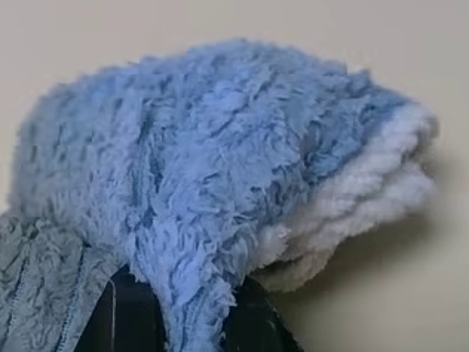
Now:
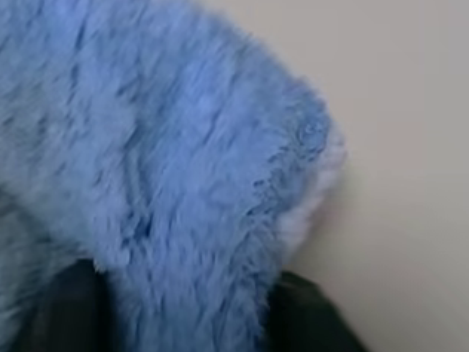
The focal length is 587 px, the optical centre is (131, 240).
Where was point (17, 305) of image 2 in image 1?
moved
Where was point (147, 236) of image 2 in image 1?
moved
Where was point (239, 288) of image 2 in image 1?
moved
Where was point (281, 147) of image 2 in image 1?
moved
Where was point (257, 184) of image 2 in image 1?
moved
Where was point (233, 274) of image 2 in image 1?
moved
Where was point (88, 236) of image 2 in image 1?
moved
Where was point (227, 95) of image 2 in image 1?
moved
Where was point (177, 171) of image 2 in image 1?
moved
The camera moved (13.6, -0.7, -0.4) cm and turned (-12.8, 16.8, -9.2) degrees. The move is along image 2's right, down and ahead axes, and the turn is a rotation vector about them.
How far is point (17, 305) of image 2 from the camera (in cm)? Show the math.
In image 1: it moved, so can't triangulate
Depth ~ 12.3 cm
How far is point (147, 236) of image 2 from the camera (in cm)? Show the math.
In image 1: it moved, so can't triangulate
Depth ~ 11.9 cm
